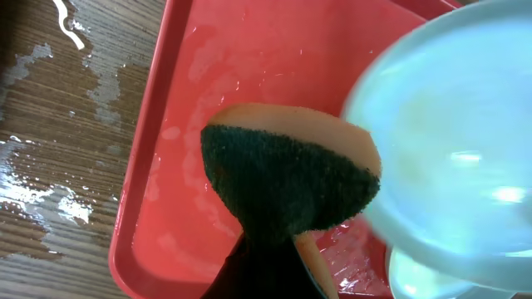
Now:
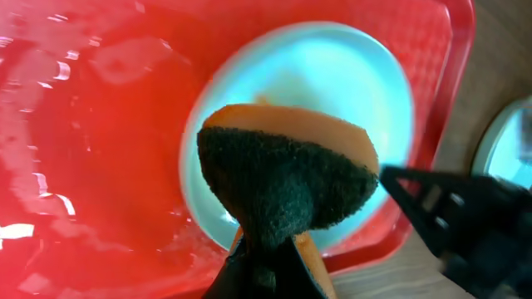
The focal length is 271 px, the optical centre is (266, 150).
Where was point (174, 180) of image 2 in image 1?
hidden
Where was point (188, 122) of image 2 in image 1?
hidden
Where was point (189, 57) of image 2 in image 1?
[323, 93]
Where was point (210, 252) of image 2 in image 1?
hidden
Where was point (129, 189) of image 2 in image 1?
hidden
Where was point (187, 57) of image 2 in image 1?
[322, 93]
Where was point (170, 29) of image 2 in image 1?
[316, 71]
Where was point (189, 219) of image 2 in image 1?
hidden
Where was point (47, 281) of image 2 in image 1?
[174, 242]
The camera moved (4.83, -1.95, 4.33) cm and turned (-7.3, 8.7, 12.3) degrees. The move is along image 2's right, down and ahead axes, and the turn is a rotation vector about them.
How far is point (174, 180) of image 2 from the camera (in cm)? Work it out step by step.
Match in image 1: hidden, so can't triangulate
Depth by eye ≈ 19.0 cm
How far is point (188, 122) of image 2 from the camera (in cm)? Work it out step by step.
Match in image 1: hidden, so can't triangulate
Depth by eye ≈ 18.2 cm
